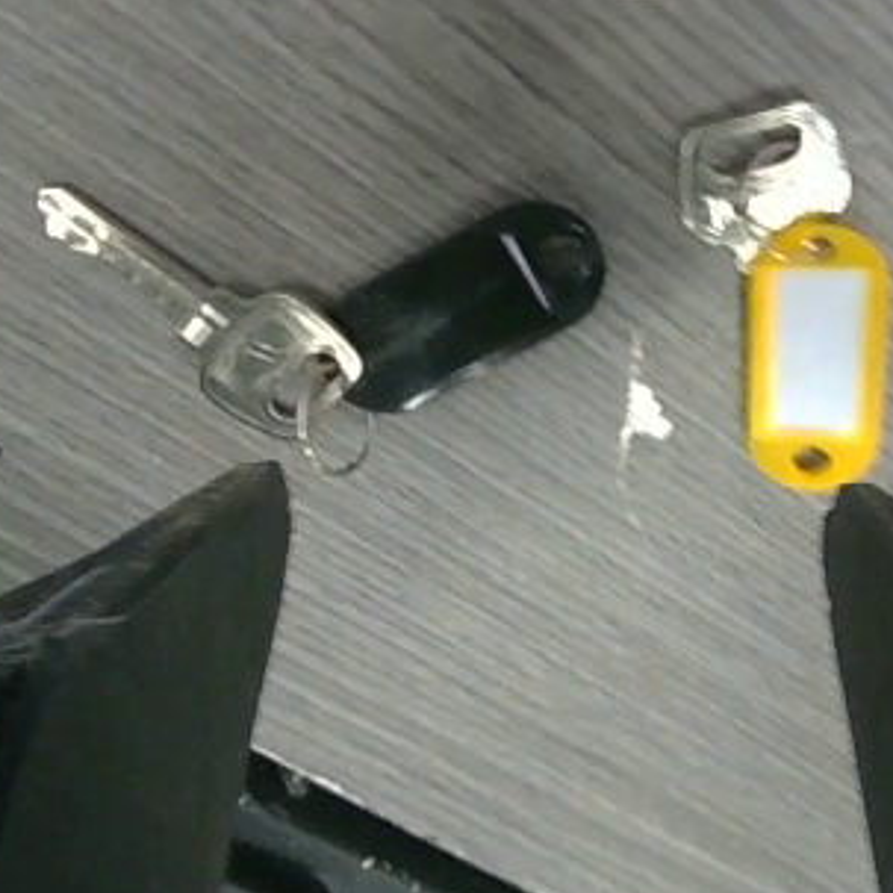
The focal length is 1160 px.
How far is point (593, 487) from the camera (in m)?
0.199
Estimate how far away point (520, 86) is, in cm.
16.9
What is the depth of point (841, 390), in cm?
18.7
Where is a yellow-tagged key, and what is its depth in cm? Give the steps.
Pixel: (820, 290)
Edges: (747, 355), (885, 355)
Apparent size = 885 - 747 = 138 px
Actual size ≈ 2.2 cm
Distance from the camera = focal length × actual size / apparent size = 1160 × 2.2 / 138 = 18.5 cm
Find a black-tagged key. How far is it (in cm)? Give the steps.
Pixel: (514, 278)
Edges: (361, 358), (596, 235)
Apparent size = √((596 - 361)² + (358 - 235)²) = 265 px
Actual size ≈ 4.1 cm
Distance from the camera = focal length × actual size / apparent size = 1160 × 4.1 / 265 = 17.9 cm
